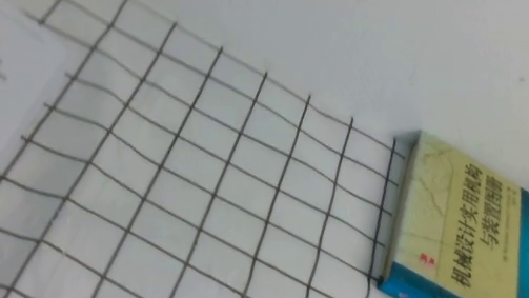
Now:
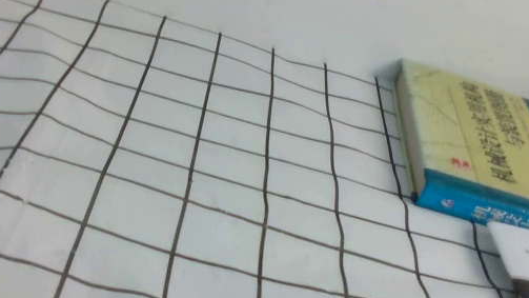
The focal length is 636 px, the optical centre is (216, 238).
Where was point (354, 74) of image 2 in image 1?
[376, 134]
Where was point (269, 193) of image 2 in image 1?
[258, 260]
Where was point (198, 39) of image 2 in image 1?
[243, 81]
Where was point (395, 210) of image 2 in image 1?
[359, 291]
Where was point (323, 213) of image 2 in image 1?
[297, 286]
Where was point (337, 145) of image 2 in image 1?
[331, 216]
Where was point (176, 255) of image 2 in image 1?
out of view
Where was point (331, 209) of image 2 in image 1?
[305, 283]
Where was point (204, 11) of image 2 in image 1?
[257, 52]
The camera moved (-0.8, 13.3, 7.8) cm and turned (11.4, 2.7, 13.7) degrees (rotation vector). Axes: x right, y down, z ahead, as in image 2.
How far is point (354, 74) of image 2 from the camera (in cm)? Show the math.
Same point in image 1: (376, 134)
Lens distortion: small
With the camera's turn undone = (376, 134) rotated by (-11.4, -2.7, -13.7) degrees = (329, 230)
Disparity in y = 230 - 74 = 156 px
Pixels from centre = 230 - 238 = -8 px
Depth = (focal length * move down - pixels from centre * move ahead) / disparity = (636 * 13.3 - (-8) * 7.8) / 156 = (8458.8 - (-62.4)) / 156 = 8521.2 / 156 = 54.6 cm
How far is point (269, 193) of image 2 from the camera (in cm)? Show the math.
Same point in image 1: (258, 260)
Lens distortion: small
With the camera's turn undone = (258, 260) rotated by (-11.4, -2.7, -13.7) degrees = (248, 381)
Disparity in y = 381 - 193 = 188 px
Pixels from centre = 381 - 238 = 143 px
Depth = (focal length * move down - pixels from centre * move ahead) / disparity = (636 * 13.3 - 143 * 7.8) / 188 = (8458.8 - 1115.4) / 188 = 7343.4 / 188 = 39.1 cm
